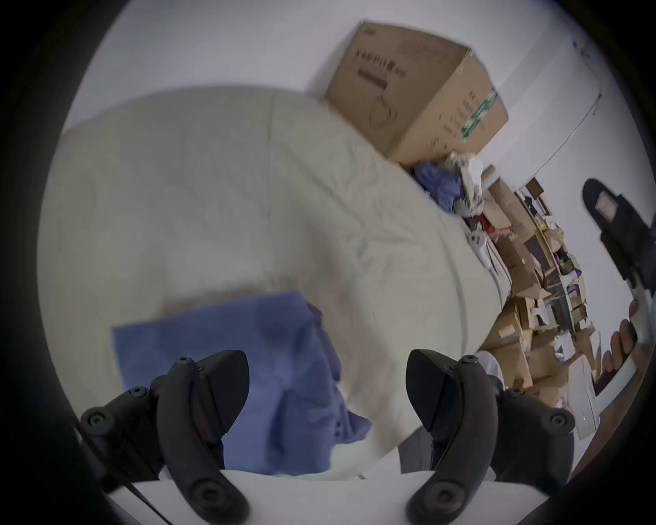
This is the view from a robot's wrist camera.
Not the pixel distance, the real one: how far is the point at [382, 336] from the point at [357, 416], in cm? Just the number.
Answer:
11.6
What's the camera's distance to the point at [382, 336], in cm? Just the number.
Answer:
25.6
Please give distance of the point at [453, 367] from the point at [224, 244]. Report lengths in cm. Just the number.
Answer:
26.1
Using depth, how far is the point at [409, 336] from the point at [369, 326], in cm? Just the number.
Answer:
7.6
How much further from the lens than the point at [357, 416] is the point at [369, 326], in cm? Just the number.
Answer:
7.5
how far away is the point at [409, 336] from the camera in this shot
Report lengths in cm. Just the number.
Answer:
27.2
